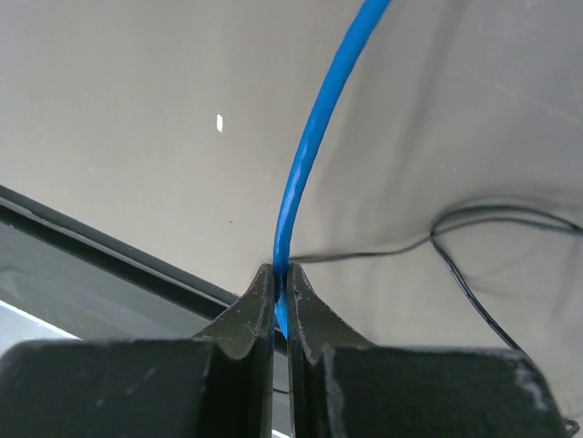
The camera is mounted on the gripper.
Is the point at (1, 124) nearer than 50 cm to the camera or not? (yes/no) yes
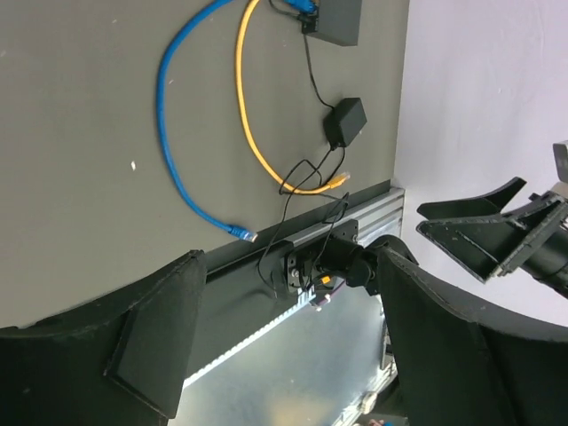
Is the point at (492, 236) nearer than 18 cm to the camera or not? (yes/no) no
